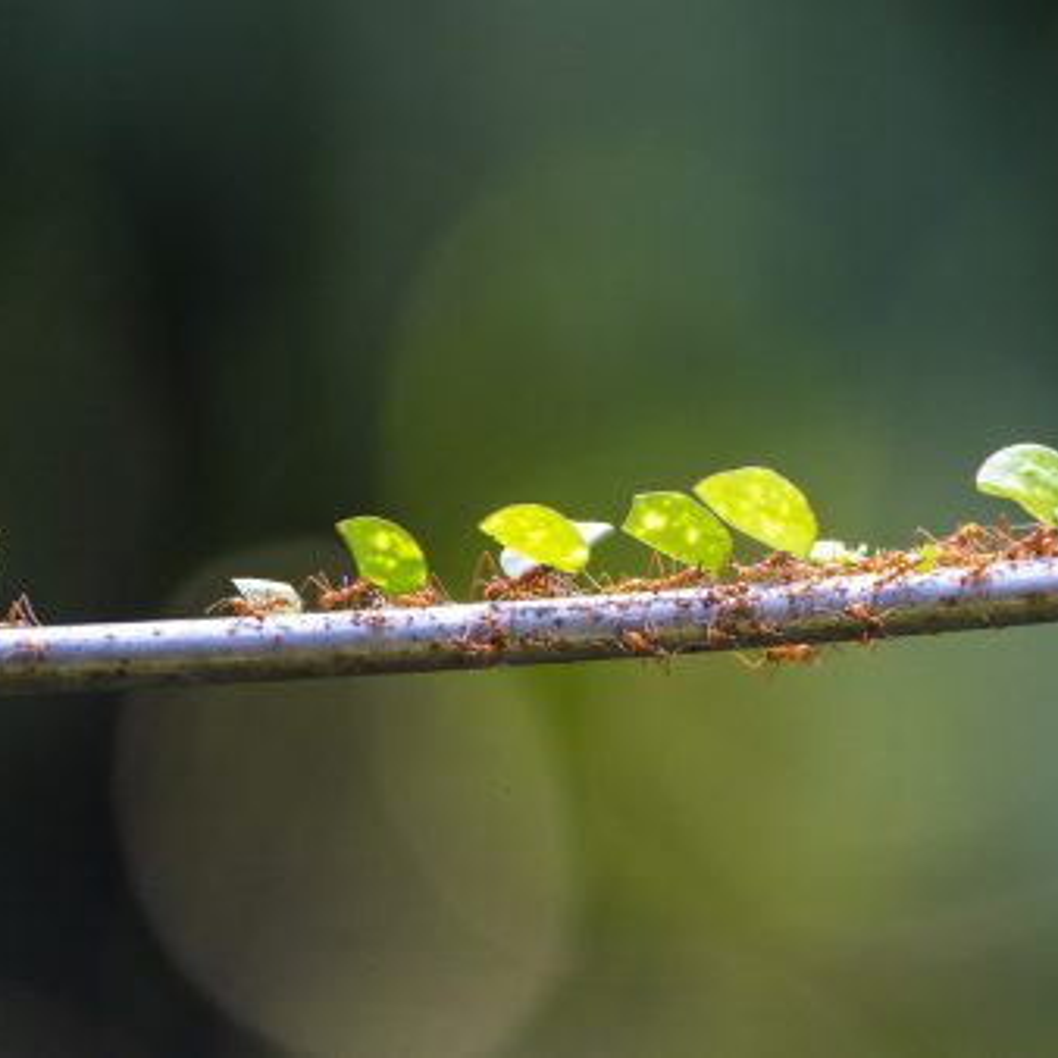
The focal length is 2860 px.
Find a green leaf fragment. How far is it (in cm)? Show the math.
Position in the image: (762, 508)
Opposite edges: (705, 477), (815, 536)
Size in the image = √((815 - 705)² + (536 - 477)²) = 125 px
True size ≈ 1.4 cm
Distance = focal length × true size / size in the image = 2860 × 1.4 / 125 = 32.0 cm
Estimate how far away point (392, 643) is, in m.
0.304
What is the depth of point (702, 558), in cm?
31.8
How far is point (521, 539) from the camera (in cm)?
32.1
